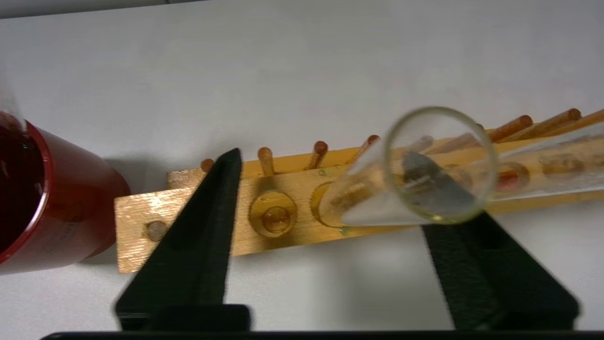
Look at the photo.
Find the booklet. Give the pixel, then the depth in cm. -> I can't see the booklet here.
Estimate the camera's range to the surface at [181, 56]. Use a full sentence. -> Looking through the camera, the surface at [181, 56] is about 25.6 cm away.
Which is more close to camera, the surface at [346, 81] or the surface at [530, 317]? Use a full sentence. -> Measured from the camera, the closer of the surface at [346, 81] and the surface at [530, 317] is the surface at [530, 317].
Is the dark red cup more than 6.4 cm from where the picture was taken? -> Yes
